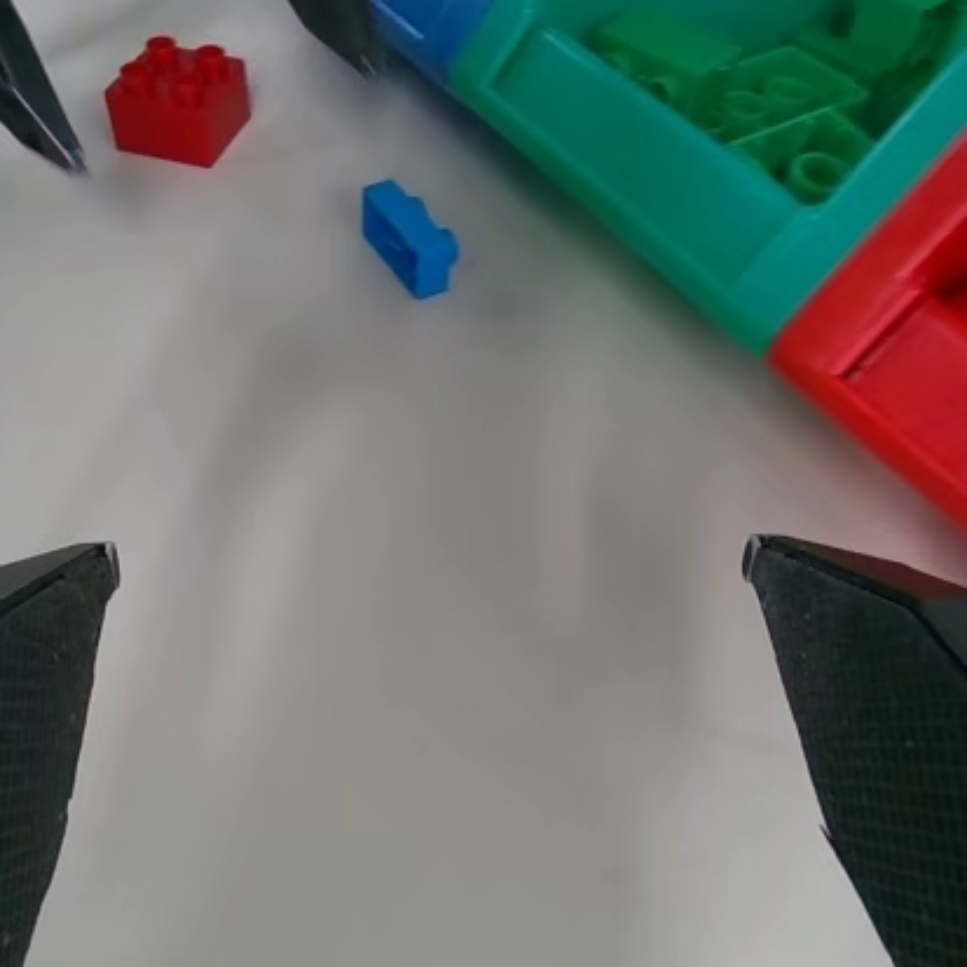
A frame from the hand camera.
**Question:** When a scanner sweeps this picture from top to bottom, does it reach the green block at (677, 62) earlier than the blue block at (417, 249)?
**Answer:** yes

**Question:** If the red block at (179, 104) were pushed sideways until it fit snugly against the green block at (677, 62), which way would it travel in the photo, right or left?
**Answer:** right

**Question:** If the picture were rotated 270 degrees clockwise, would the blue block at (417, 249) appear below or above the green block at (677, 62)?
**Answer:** below

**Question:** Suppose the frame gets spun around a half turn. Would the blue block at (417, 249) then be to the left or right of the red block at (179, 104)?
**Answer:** left

